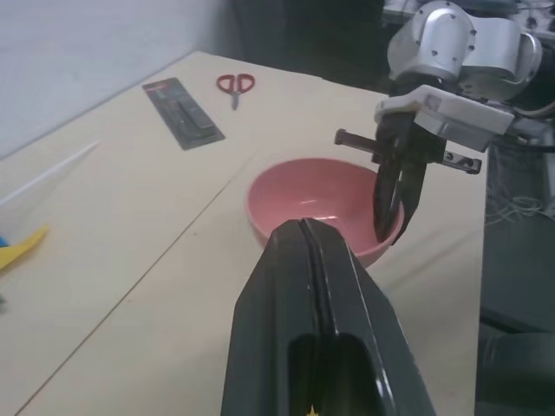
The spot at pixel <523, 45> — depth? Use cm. 27.1 cm.
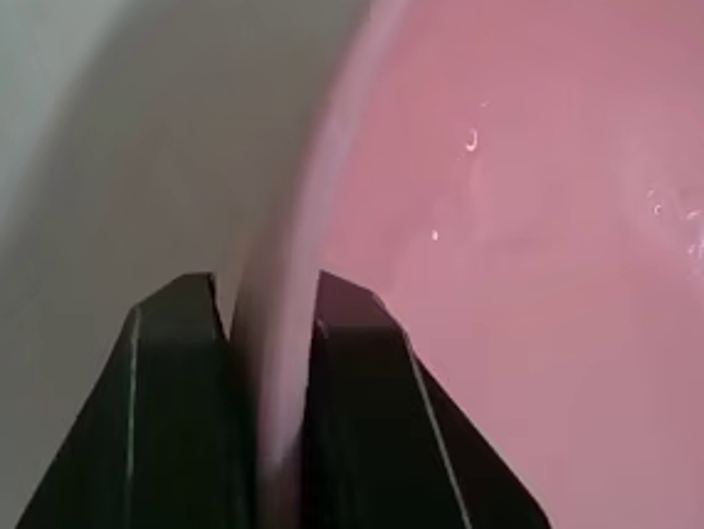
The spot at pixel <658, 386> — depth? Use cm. 14.4 cm.
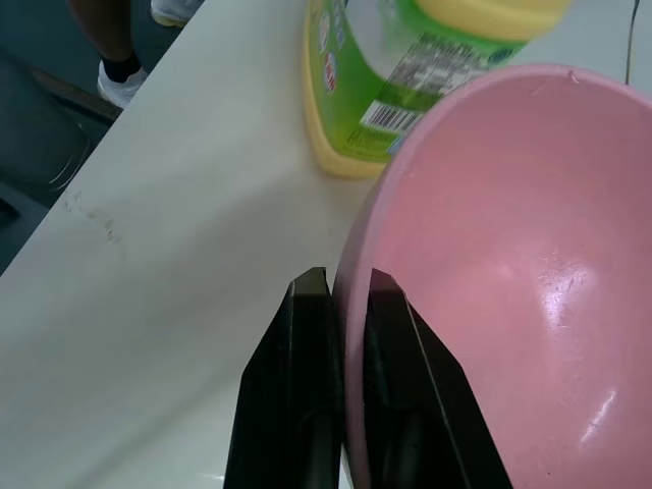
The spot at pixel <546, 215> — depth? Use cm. 13.6 cm.
